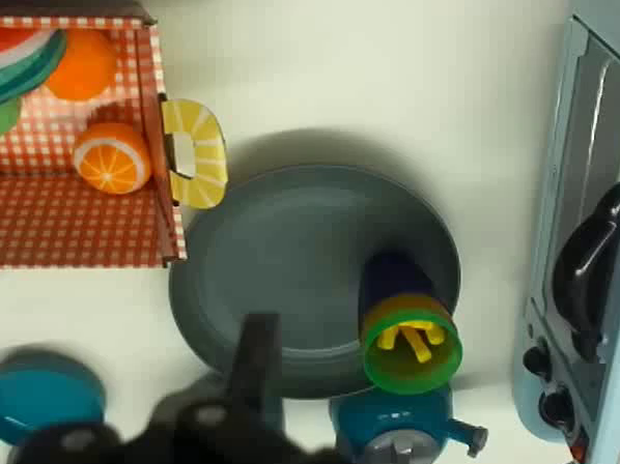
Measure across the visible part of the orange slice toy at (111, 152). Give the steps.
Real size ≈ 5.3 cm
Edges: (111, 122), (111, 194)
Size in pixels = 194 - 122 = 72 px
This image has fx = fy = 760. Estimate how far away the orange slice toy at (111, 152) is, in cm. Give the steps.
Depth = focal length · real size / size in pixels = 760 · 5.3 / 72 = 55.9 cm
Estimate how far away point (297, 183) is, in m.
0.619
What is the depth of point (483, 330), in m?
0.736
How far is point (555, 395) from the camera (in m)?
0.599
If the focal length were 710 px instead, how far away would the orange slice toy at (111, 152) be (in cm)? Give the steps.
Depth = focal length · real size / size in pixels = 710 · 5.3 / 72 = 52.3 cm
